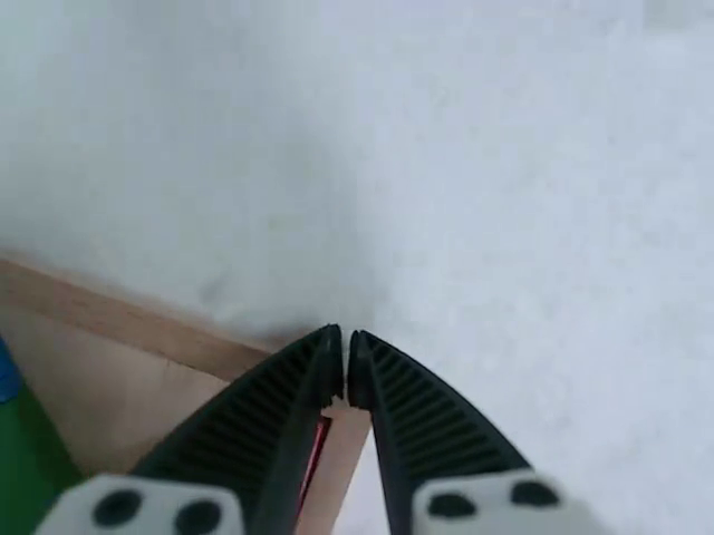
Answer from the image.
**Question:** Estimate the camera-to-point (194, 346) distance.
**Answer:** 15.4cm.

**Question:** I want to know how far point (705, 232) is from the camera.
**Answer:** 14.6cm.

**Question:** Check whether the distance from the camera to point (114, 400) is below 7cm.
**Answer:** No.

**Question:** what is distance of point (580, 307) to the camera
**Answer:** 15.0cm.

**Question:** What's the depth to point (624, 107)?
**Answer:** 14.4cm.

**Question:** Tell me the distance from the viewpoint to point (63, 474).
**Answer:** 15.4cm.

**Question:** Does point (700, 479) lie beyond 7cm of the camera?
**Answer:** Yes.

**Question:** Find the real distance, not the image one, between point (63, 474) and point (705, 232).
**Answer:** 20.3cm.

